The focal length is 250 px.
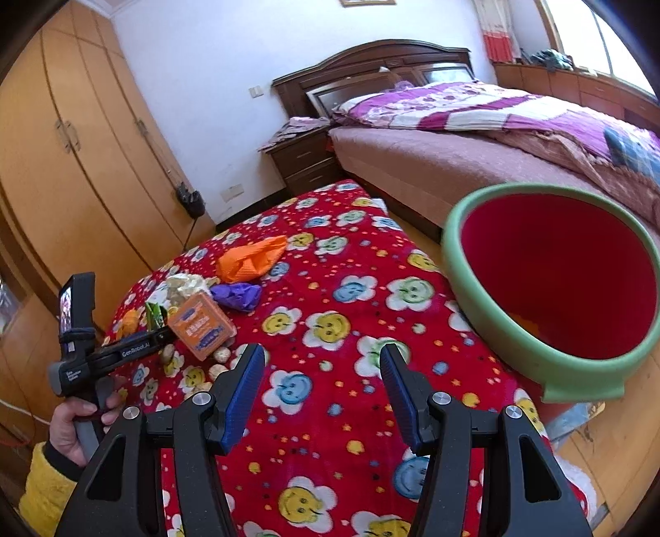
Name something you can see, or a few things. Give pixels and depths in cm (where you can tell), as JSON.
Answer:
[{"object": "green-rimmed red bin", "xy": [548, 284]}, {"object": "bed", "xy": [495, 136], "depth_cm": 62.6}]

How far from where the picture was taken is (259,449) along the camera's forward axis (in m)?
0.147

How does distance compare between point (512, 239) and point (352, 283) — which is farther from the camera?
point (512, 239)

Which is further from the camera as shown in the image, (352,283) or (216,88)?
(216,88)

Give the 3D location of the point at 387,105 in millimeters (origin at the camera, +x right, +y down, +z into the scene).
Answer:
(396, -1106, 1276)

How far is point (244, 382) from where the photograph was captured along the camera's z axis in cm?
8.8

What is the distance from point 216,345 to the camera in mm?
211

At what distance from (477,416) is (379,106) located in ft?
5.534

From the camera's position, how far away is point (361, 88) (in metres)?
1.541

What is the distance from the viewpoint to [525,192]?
0.219m

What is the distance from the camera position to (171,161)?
1419 mm

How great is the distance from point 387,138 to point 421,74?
1.458 m

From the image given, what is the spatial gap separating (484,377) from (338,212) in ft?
0.924

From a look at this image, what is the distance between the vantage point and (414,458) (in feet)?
0.362

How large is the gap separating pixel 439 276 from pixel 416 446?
0.533ft

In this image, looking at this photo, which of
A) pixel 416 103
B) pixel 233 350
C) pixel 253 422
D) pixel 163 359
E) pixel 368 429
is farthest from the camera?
pixel 416 103

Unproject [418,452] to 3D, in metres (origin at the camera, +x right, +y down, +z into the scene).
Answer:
(0.029, 0.052, 0.062)

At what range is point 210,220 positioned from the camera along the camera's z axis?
6.027ft
